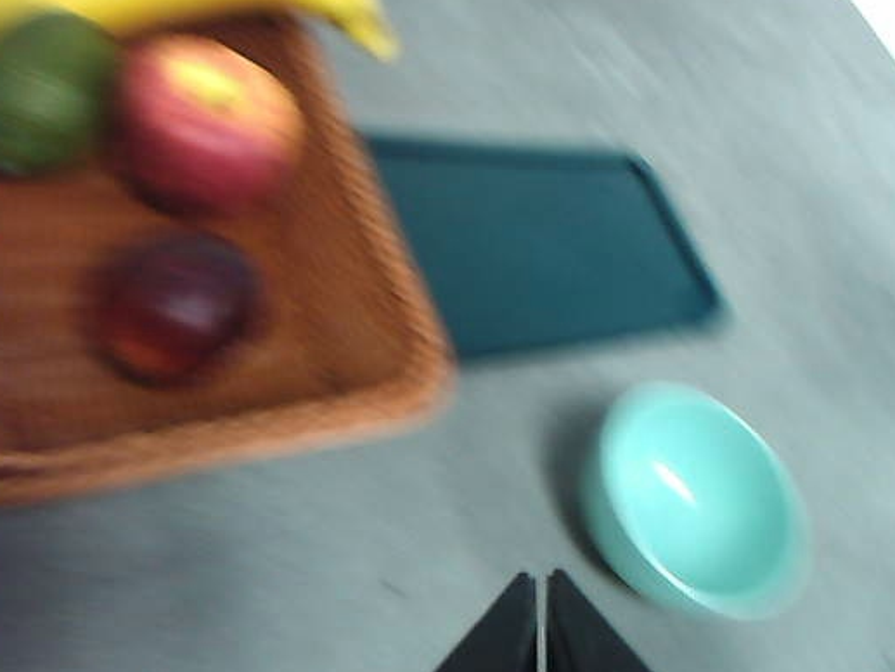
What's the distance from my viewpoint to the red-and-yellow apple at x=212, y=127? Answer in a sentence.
Looking through the camera, the red-and-yellow apple at x=212, y=127 is about 32.9 cm away.
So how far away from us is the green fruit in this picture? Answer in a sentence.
The green fruit sits 31.6 cm from the camera.
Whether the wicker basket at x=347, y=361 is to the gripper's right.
No.
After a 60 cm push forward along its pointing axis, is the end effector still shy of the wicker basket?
No.
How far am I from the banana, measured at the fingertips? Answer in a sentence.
From the fingertips, the distance to the banana comes to 33.3 cm.
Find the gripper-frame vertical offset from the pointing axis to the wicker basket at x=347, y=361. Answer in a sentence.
The gripper's vertical error to the wicker basket at x=347, y=361, expressed in its own frame, is 3.7 cm down.
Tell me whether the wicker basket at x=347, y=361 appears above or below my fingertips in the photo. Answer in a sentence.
The wicker basket at x=347, y=361 appears above the fingertips in the photo.
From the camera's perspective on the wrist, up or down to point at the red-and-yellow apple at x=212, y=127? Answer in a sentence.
Aiming the end effector at the red-and-yellow apple at x=212, y=127 requires, in the camera image, a move up.
